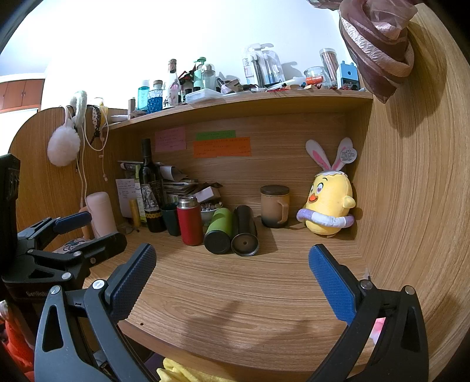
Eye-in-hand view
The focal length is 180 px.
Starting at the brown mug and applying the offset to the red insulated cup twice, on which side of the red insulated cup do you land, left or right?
Left.

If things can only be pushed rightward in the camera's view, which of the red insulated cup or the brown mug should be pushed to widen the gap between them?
The brown mug.

